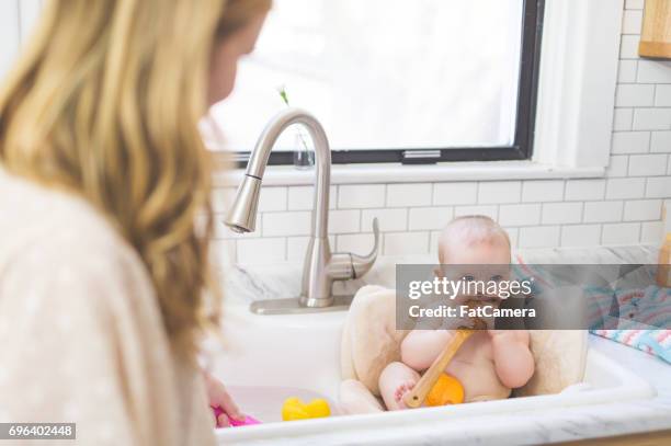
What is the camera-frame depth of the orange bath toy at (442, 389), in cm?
167.2
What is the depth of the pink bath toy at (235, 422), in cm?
140.8
